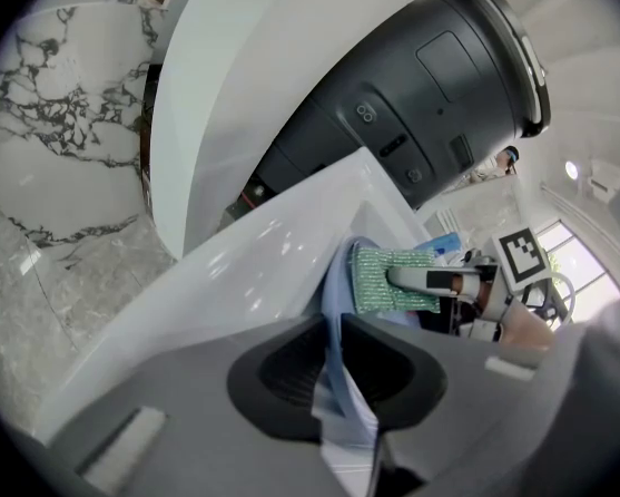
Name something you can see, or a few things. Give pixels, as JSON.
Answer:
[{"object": "dark round appliance", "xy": [436, 86]}, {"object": "scrubber", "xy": [373, 279]}]

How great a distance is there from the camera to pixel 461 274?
0.140 metres

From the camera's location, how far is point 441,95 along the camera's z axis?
9.07 inches

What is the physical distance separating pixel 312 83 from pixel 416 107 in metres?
0.259

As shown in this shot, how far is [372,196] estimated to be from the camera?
26.5 centimetres

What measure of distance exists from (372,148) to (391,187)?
164 mm

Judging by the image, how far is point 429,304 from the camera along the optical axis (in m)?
0.170

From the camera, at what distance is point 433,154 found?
0.349 metres

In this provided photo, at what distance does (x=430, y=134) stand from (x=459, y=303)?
417mm

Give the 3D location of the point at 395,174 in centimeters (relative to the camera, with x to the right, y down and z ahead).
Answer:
(25.2, -21.9, 42.7)

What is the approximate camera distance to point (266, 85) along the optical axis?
204mm

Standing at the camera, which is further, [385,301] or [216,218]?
[216,218]

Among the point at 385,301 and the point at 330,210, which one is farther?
the point at 385,301

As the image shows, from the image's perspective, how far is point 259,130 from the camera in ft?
1.056

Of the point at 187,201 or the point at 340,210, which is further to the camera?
the point at 187,201

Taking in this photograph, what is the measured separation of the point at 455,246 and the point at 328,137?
0.408 meters

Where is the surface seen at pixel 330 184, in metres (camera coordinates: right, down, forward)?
(0.020, -0.064, 0.159)

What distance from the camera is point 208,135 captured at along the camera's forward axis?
0.222 metres
